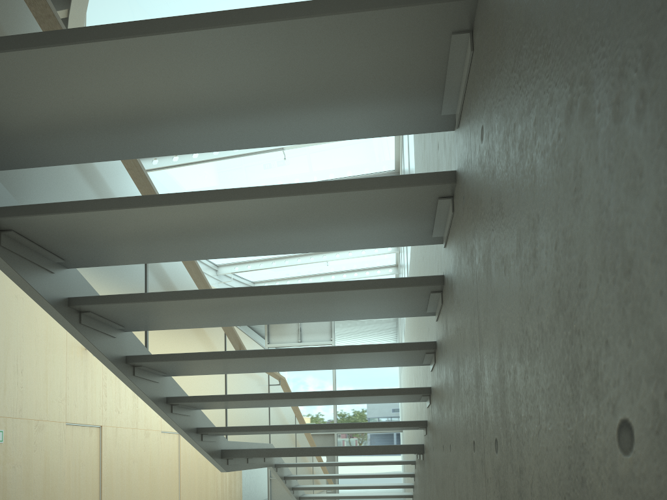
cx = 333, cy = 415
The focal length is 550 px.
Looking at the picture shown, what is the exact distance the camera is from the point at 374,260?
13.8m

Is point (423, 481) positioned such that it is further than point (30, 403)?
No

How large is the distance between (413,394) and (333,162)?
22.6ft

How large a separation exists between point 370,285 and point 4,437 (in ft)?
19.3

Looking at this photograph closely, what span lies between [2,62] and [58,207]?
495 mm

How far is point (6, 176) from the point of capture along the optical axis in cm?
195

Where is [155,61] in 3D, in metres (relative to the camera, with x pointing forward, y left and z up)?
(1.31, 0.42, 0.84)

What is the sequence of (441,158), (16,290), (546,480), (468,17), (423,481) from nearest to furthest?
1. (546,480)
2. (468,17)
3. (441,158)
4. (423,481)
5. (16,290)

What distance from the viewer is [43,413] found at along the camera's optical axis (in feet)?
23.4

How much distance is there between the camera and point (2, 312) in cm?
643

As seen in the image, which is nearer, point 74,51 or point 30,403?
point 74,51

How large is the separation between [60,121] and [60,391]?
668 cm

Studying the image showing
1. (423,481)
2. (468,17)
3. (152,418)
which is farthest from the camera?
(152,418)

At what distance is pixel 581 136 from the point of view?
1.87ft

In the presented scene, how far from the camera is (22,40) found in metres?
1.27

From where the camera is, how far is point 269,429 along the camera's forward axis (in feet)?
11.9

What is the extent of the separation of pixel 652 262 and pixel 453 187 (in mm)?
1349

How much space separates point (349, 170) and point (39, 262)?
7890 millimetres

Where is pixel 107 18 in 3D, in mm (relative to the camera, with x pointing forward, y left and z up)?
(5434, 2216, 3901)

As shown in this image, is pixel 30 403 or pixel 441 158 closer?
pixel 441 158

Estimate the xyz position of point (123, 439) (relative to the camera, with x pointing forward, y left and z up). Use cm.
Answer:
(920, 349, -40)

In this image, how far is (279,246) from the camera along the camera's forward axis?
208 cm

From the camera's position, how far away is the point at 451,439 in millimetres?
2006
